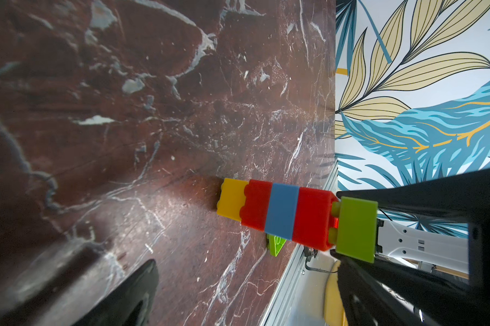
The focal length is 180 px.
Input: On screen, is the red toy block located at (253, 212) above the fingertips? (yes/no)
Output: yes
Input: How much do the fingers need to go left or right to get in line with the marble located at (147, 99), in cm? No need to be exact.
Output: 6 cm left
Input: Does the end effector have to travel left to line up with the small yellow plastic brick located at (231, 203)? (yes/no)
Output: yes
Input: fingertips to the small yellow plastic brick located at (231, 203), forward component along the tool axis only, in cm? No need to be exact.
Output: around 6 cm
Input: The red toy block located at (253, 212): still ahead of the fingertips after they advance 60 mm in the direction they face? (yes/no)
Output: no
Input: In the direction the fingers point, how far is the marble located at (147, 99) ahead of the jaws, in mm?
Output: around 57 mm
